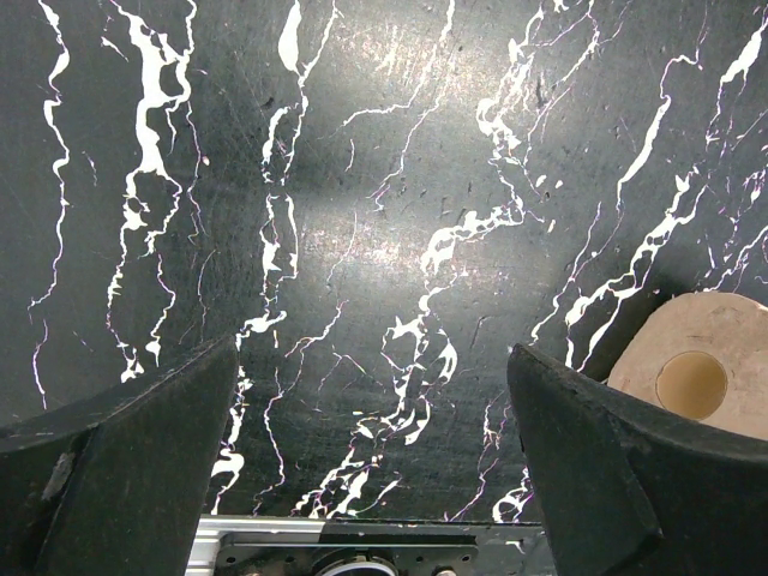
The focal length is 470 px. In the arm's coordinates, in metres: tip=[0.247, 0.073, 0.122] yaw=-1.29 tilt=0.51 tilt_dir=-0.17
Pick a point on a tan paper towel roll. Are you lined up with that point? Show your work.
Tan paper towel roll: at (694, 363)
Going straight down, the gripper lands at: (323, 246)
Offset right in the image: about 0.219 m
Offset up in the image: about -0.078 m
Image right, in the arm's axes = (cos(yaw), sin(yaw)) = (cos(-1.29), sin(-1.29)) = (0.277, -0.961)
Image up, in the arm's axes = (-sin(yaw), cos(yaw)) = (0.961, 0.277)
Move = offset right * image right + offset up * image up = 0.219 * (0.277, -0.961) + (-0.078) * (0.961, 0.277) = (-0.014, -0.232) m
Target = tip + move = (0.247, 0.073) + (-0.014, -0.232) = (0.233, -0.159) m
Distance to move = sqrt((-0.014)^2 + (-0.232)^2) = 0.232 m
Lined up (within 0.02 m)? 0.232 >= 0.02, so no
